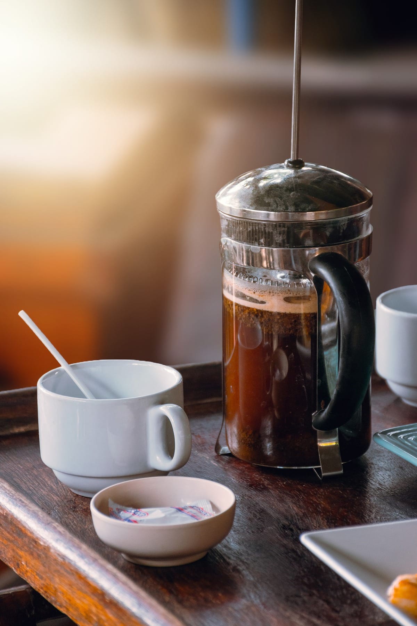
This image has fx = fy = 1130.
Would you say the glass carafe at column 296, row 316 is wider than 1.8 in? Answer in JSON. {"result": true}
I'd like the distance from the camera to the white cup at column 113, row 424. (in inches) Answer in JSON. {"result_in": 27.8}
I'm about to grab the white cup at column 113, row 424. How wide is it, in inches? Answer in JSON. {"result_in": 3.0}
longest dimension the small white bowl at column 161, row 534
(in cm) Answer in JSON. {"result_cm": 8.1}
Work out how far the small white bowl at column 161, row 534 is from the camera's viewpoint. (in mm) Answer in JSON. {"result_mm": 627}
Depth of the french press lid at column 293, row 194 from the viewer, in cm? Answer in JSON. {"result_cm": 72.1}
